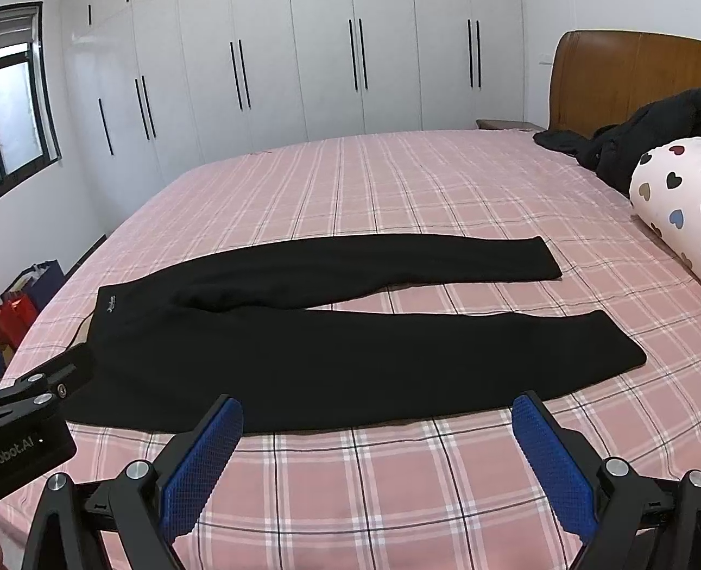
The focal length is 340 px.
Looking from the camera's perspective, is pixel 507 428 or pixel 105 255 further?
pixel 105 255

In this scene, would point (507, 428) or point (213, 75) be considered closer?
point (507, 428)

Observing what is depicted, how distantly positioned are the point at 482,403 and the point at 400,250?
1.062 feet

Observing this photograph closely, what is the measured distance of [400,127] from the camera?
7.072 ft

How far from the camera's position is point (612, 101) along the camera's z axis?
1000mm

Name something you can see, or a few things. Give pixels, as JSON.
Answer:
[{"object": "headboard", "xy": [648, 81]}]

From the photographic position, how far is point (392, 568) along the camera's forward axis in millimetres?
211

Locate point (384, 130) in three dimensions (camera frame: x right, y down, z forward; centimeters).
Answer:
(21.8, -108.0, 216.8)

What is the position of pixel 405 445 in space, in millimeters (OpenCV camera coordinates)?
(54, 163, 310)

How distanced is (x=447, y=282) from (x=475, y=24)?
2.266 metres

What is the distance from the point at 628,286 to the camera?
456mm

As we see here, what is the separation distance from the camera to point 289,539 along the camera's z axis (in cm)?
24.3

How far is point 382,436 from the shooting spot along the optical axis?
323 mm

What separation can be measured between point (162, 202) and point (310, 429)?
3.847ft

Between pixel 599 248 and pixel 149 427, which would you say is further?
pixel 599 248

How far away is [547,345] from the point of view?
38.3 centimetres

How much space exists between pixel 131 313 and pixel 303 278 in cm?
34.0

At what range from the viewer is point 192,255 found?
709mm
